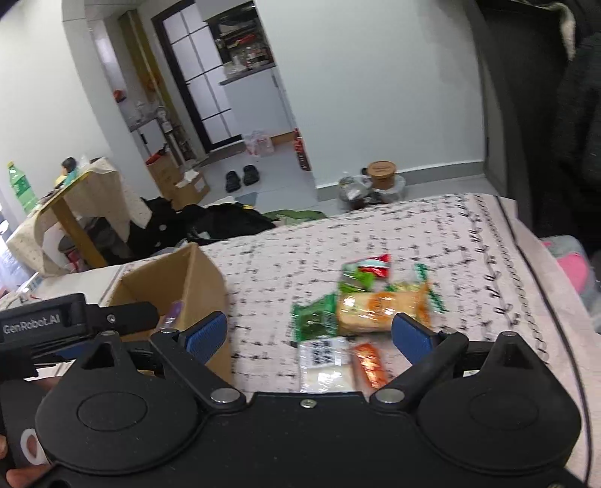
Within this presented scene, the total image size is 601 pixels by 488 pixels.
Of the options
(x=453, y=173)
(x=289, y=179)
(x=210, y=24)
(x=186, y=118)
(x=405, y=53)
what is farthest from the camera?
(x=186, y=118)

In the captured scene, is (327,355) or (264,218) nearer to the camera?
(327,355)

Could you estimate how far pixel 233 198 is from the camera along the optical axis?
1.789 metres

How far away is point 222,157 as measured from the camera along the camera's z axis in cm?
278.0

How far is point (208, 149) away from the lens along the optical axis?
3111 mm

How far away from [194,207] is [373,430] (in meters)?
1.723

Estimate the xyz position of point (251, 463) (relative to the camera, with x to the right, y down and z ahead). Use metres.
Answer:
(-0.010, 0.038, 0.037)

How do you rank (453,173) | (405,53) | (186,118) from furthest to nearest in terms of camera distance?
1. (186,118)
2. (453,173)
3. (405,53)

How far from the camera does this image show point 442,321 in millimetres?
257

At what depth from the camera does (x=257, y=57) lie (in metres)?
2.087

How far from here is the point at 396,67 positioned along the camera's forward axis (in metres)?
1.013

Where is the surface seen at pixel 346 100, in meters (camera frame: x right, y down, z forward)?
(0.172, -0.668, 1.151)

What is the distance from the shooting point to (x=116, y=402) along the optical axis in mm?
44

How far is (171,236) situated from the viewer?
1.441 metres

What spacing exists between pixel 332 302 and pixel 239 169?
86.05 inches

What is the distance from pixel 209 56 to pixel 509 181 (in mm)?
3161

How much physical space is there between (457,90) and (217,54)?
8.323 feet

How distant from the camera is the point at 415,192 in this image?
1300 millimetres

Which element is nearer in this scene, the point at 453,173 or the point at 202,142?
the point at 453,173

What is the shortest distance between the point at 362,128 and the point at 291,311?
3.701ft

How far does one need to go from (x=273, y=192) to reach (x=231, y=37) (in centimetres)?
195.3

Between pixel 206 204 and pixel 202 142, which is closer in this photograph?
pixel 206 204

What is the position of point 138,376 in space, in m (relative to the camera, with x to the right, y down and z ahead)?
(-0.043, 0.032, 0.056)
